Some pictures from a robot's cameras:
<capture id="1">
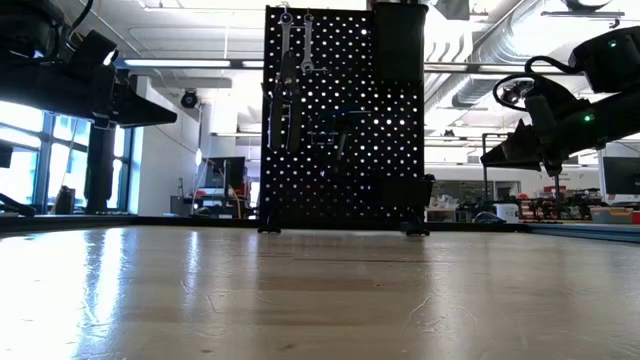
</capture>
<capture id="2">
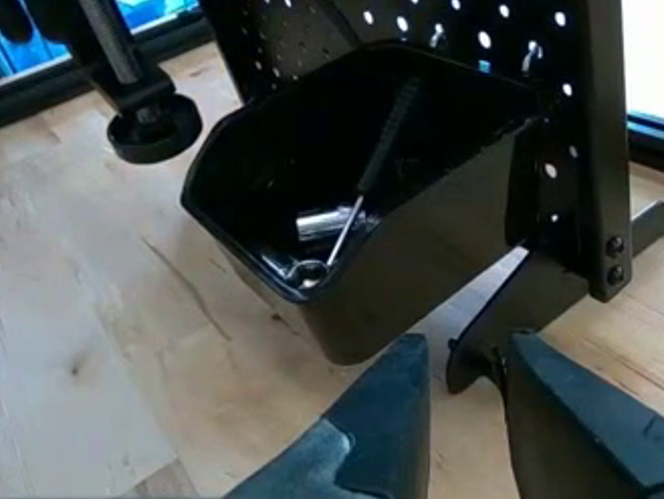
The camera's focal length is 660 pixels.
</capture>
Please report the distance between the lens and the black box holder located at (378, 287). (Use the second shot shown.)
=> ~20.7cm
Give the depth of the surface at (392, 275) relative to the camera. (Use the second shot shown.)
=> ~20.9cm
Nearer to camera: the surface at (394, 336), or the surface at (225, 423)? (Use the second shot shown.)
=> The surface at (394, 336)
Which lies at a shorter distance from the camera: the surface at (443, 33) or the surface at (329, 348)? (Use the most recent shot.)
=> The surface at (329, 348)
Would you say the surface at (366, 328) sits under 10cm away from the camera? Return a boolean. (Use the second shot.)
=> False
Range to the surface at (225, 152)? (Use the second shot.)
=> ~25.8cm
